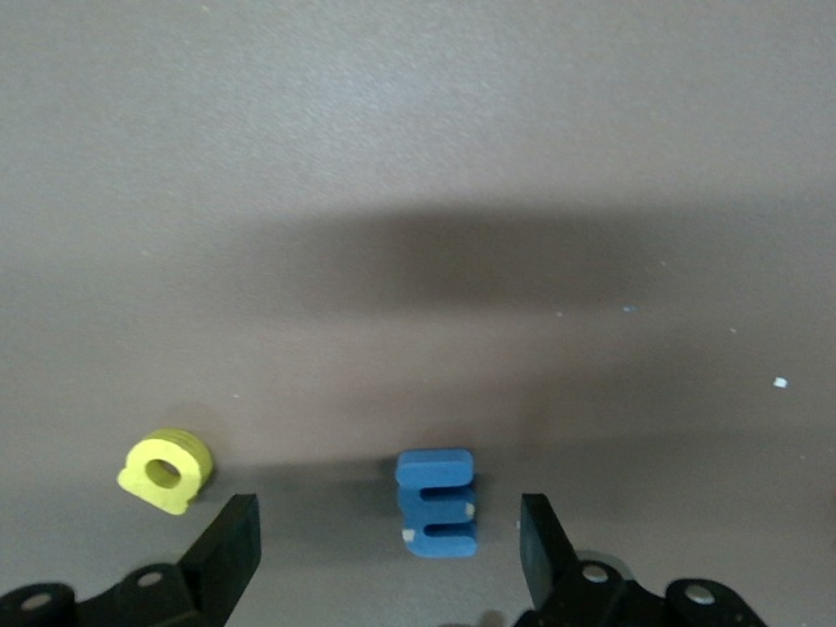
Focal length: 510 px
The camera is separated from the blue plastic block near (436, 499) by 6.4 in.
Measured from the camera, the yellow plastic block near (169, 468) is 6.6 in away.
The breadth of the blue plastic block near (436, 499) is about 1.0 in.
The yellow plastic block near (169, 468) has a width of 1.0 in.
